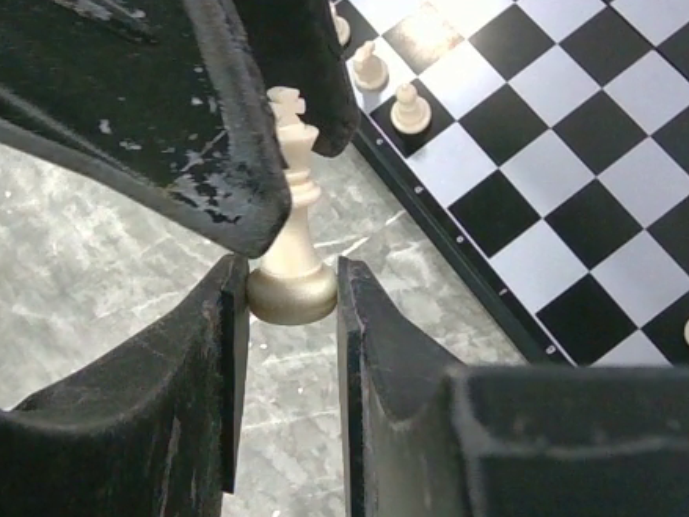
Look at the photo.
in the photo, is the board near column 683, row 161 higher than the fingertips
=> Yes.
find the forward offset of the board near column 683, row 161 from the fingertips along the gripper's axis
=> Approx. 13.0 cm.
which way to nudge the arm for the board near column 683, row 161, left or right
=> Right.
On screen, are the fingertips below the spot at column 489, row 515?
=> No.
